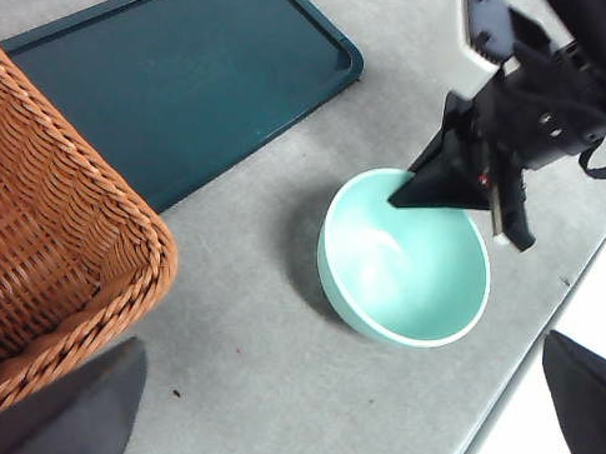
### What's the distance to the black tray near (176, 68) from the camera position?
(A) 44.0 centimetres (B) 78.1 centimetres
A

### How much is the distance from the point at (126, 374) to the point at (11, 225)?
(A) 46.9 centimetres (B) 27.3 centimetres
B

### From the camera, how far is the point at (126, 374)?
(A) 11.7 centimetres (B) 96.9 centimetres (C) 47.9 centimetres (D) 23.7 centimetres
A

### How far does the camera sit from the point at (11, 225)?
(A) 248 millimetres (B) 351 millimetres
B

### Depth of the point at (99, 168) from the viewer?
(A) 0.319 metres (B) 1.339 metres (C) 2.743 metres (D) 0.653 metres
A

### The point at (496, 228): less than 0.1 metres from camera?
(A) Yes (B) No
B

